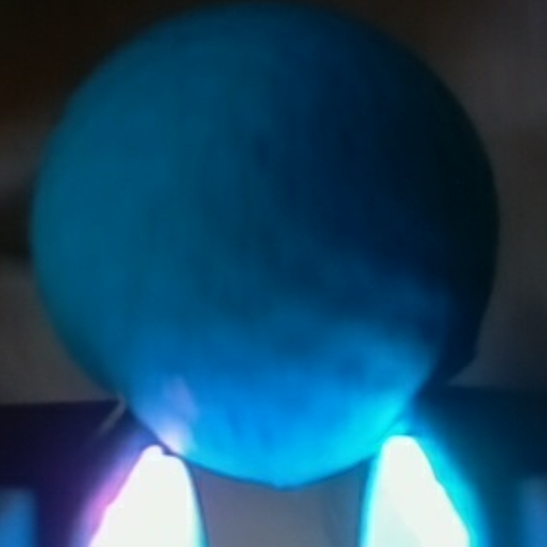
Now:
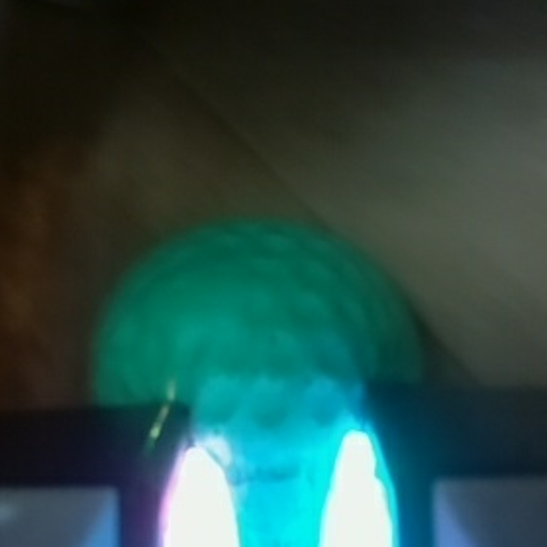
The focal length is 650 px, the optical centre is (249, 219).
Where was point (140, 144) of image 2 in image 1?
out of view
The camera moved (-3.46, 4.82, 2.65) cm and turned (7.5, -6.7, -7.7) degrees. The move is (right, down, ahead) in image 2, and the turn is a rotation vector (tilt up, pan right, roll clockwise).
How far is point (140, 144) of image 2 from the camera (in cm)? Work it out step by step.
Match in image 1: out of view, so can't triangulate
Estimated depth ≈ 9.8 cm
